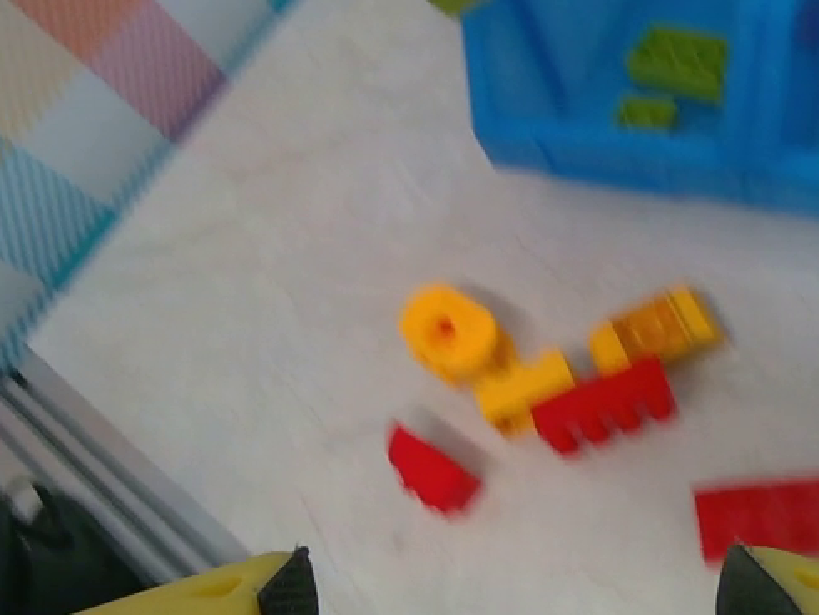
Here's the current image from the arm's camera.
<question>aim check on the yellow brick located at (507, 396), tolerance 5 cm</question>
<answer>no</answer>
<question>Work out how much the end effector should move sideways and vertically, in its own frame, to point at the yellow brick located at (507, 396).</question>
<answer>0.2 cm left, 9.4 cm down</answer>
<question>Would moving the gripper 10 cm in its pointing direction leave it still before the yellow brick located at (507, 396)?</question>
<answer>yes</answer>
